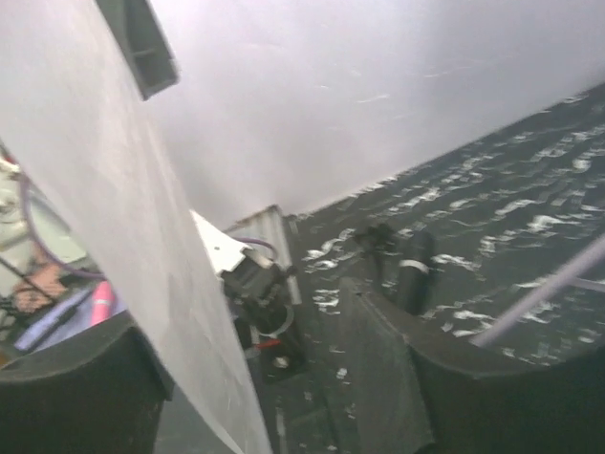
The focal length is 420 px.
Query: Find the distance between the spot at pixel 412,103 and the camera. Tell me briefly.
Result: I'd estimate 82.7 centimeters.
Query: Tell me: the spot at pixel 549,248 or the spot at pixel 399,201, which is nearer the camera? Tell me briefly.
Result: Pretty sure it's the spot at pixel 549,248.
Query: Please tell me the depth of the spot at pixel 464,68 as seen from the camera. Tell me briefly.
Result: Estimated at 80.4 centimeters.
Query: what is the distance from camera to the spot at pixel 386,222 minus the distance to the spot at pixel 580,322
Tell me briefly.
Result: by 24.8 centimeters
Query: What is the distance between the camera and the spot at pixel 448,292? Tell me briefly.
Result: The camera is 60.1 centimeters from the spot at pixel 448,292.
